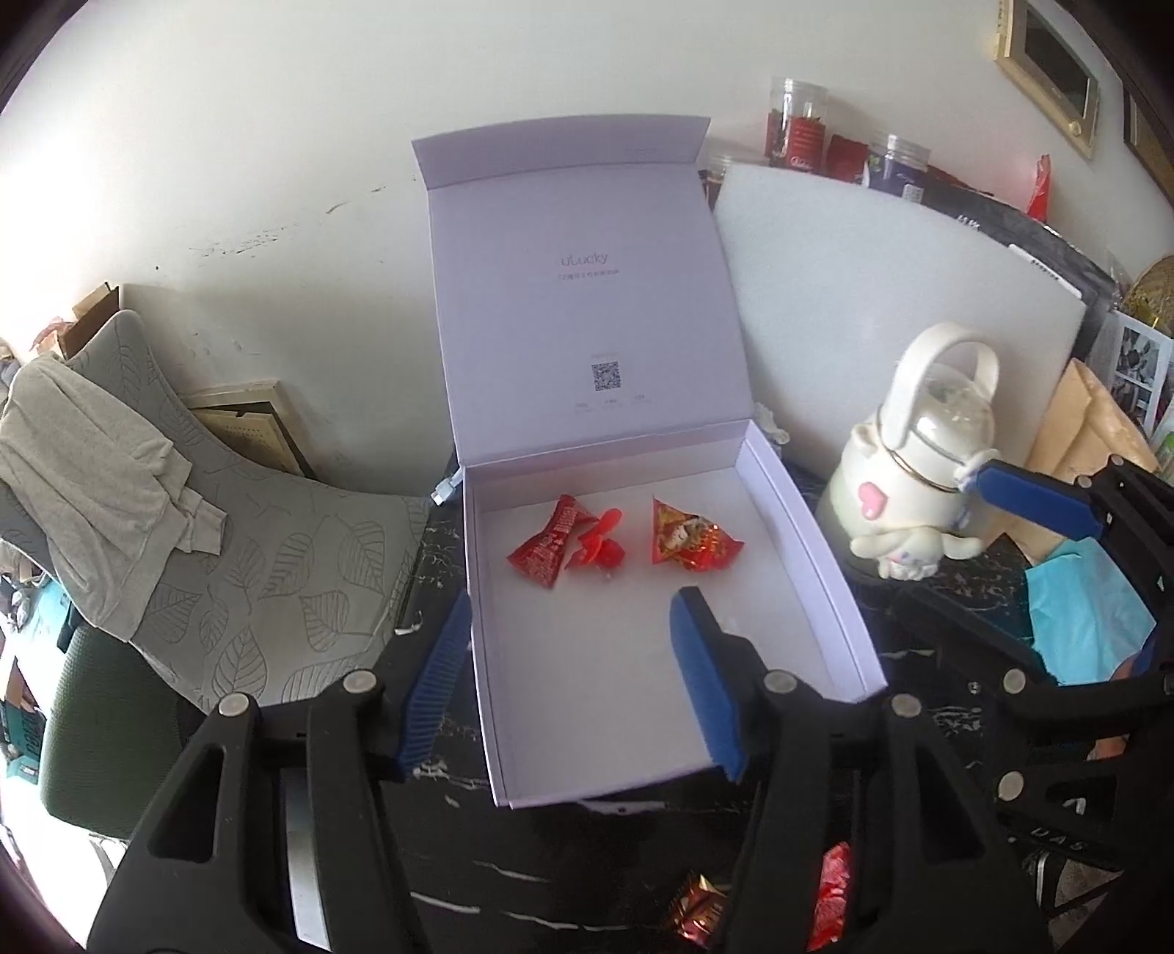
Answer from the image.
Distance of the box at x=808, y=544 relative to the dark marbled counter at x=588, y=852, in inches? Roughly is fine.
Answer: ~10 inches
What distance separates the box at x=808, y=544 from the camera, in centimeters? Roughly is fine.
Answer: ~27 centimeters
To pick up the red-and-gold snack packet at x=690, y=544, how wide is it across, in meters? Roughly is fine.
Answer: ~0.04 meters
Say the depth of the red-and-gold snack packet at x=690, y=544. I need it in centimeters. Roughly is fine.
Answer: ~30 centimeters
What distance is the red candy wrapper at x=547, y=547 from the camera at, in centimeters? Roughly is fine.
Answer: ~32 centimeters
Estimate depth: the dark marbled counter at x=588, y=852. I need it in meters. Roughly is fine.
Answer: ~0.19 meters
